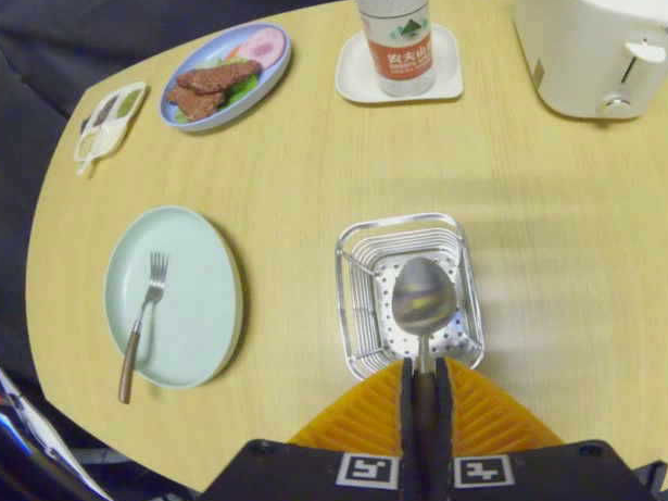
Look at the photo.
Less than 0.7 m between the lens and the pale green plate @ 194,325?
Yes
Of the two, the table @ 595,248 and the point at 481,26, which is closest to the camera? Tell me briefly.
The table @ 595,248, by the look of it.
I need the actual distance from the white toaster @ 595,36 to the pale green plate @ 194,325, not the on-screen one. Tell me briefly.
About 0.460 m, straight-line.
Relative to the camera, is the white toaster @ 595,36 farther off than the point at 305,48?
No
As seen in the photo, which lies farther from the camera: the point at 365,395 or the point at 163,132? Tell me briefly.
Farther: the point at 163,132
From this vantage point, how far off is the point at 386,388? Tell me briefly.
0.120 m from the camera.
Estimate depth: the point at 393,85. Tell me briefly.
Looks like 0.308 m.
